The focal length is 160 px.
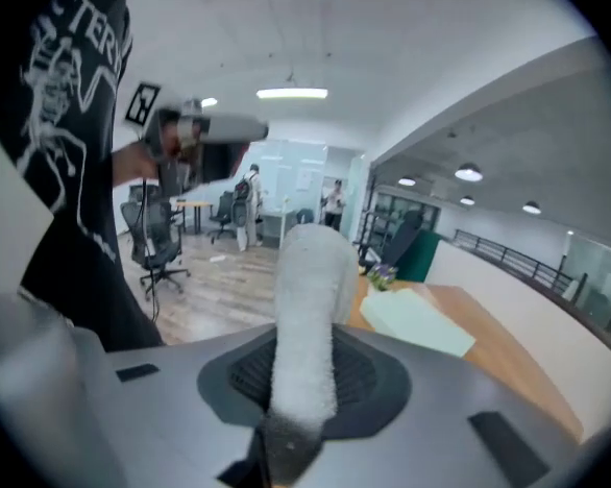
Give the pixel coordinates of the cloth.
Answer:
[309, 312]

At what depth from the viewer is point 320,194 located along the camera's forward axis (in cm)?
368.8

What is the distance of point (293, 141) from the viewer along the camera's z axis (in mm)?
3284

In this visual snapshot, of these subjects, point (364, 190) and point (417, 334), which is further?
point (364, 190)

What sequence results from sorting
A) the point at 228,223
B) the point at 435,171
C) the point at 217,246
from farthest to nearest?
1. the point at 435,171
2. the point at 228,223
3. the point at 217,246

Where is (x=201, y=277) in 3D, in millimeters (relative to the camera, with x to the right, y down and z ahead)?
(-1303, 423, 1758)

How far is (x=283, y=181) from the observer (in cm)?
366.2

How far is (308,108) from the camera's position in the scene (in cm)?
293.0

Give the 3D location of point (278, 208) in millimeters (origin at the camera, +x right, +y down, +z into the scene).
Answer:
(-615, -830, 3555)

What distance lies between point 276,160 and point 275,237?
1.891 metres

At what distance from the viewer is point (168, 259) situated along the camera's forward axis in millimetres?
1304

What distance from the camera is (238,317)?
4.274ft

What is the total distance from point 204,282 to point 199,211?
2522 millimetres

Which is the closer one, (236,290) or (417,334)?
(417,334)

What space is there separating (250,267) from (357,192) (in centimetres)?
303.7

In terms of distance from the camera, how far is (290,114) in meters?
3.033

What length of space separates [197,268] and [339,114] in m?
4.053

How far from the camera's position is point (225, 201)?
3.325m
